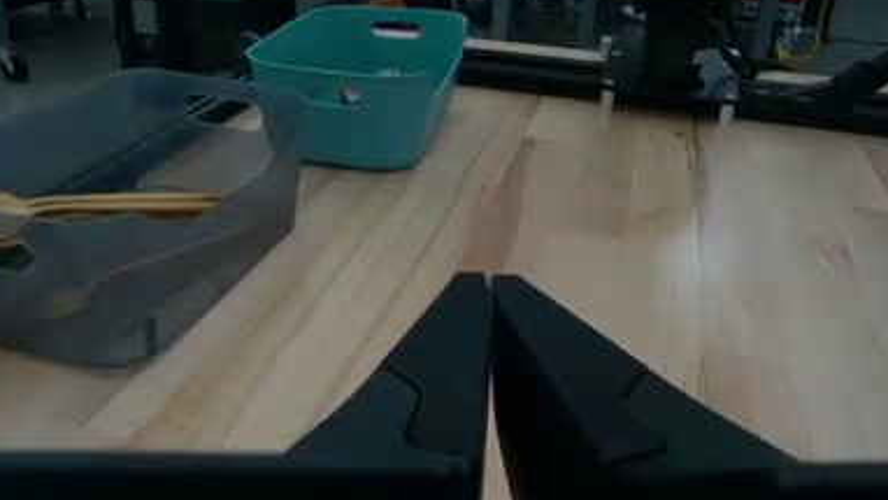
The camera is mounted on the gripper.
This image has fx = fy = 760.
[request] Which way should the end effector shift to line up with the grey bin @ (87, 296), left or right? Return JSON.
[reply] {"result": "left"}
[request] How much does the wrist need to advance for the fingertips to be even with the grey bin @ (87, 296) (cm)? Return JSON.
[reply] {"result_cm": 18.9}
